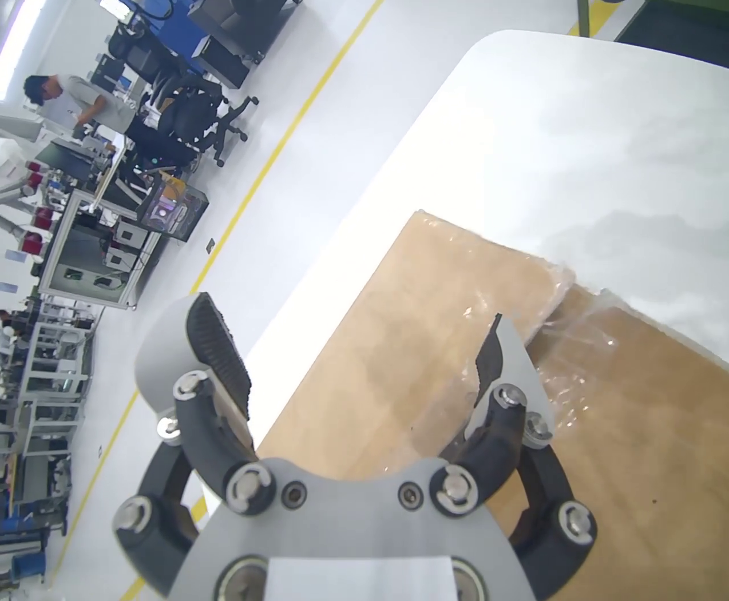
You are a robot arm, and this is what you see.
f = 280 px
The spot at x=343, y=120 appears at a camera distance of 1.6 m.
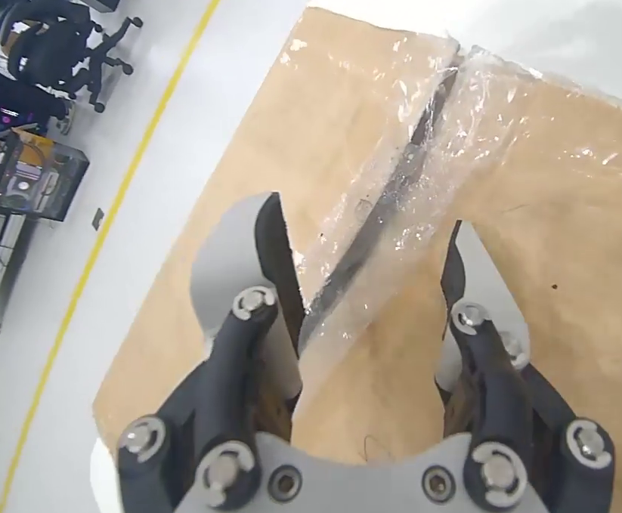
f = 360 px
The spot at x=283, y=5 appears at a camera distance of 1.5 m.
